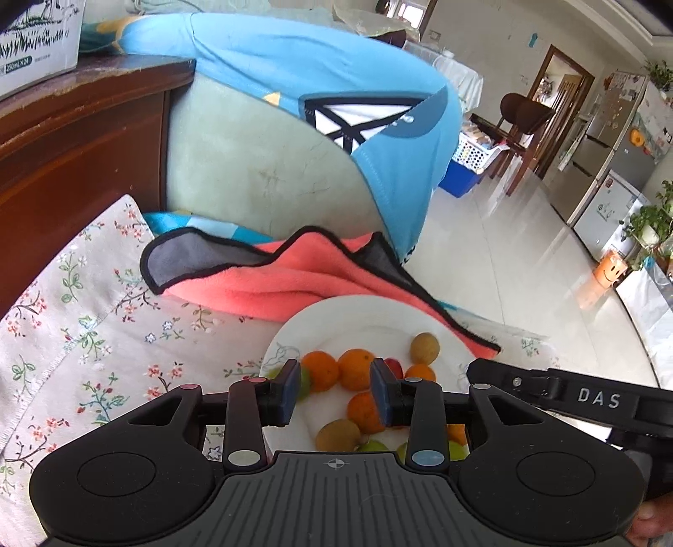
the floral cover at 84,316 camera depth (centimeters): 19.7
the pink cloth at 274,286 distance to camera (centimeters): 26.2
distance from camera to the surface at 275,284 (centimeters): 26.3
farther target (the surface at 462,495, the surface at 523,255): surface at 523,255
